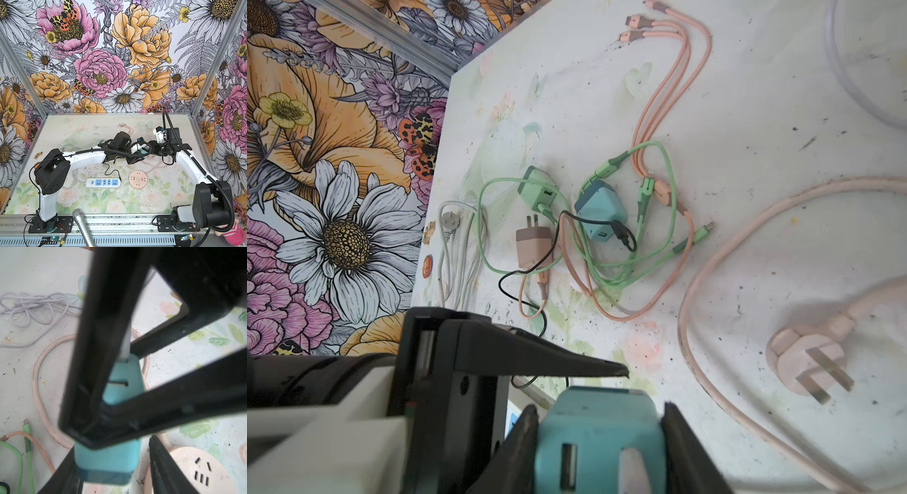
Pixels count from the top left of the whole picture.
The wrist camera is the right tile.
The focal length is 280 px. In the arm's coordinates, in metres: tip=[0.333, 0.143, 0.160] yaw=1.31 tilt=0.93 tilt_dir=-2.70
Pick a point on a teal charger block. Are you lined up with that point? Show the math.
Teal charger block: at (598, 432)
Where the gripper would land if lowered vertically: (597, 419)
Gap right in the picture ≈ 0.007 m
Gap up in the picture ≈ 0.000 m
Picture right, in the arm's axes = (cos(yaw), sin(yaw)) = (cos(1.31), sin(1.31)) = (0.258, 0.966)
Picture up, in the arm's axes = (-sin(yaw), cos(yaw)) = (-0.966, 0.258)
Move = gap right · picture right + gap up · picture up = 0.007 · (0.258, 0.966) + 0.000 · (-0.966, 0.258) = (0.002, 0.007) m
Target = tip + move = (0.333, 0.143) + (0.002, 0.007) = (0.335, 0.150) m
Length of the move = √(0.002² + 0.007²) = 0.007 m
Lined up (within 0.02 m)? 0.007 < 0.02, so yes
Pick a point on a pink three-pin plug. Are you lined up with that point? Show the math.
Pink three-pin plug: at (807, 364)
Where the gripper would land if lowered vertically: (597, 419)
Gap right in the picture ≈ 0.049 m
Gap up in the picture ≈ 0.008 m
Picture right, in the arm's axes = (cos(yaw), sin(yaw)) = (cos(1.31), sin(1.31)) = (0.258, 0.966)
Picture up, in the arm's axes = (-sin(yaw), cos(yaw)) = (-0.966, 0.258)
Move = gap right · picture right + gap up · picture up = 0.049 · (0.258, 0.966) + 0.008 · (-0.966, 0.258) = (0.005, 0.049) m
Target = tip + move = (0.333, 0.143) + (0.005, 0.049) = (0.338, 0.192) m
Length of the move = √(0.005² + 0.049²) = 0.049 m
Lined up (within 0.02 m)? 0.049 ≥ 0.02, so no
